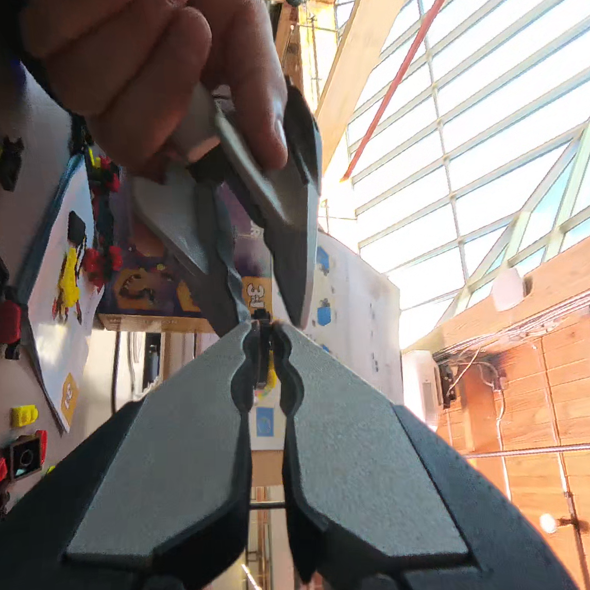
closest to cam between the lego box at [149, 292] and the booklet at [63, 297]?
the booklet
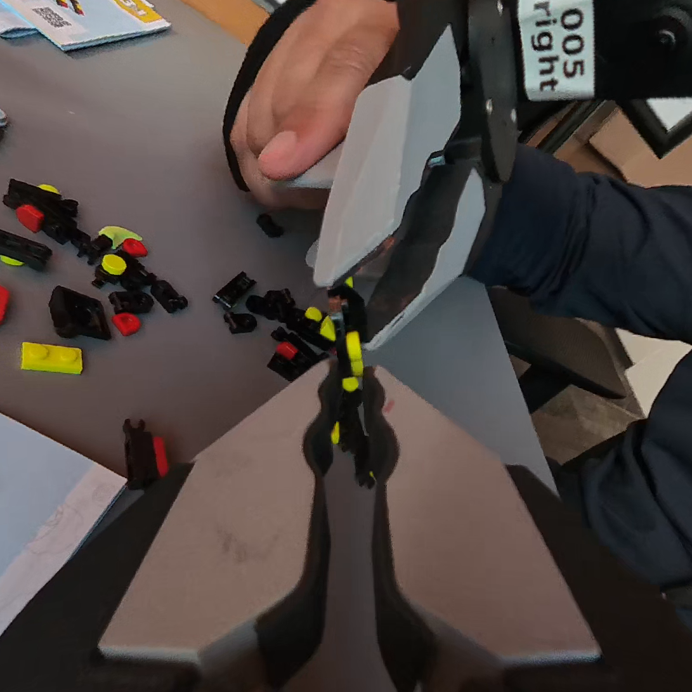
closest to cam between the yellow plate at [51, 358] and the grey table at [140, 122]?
the yellow plate
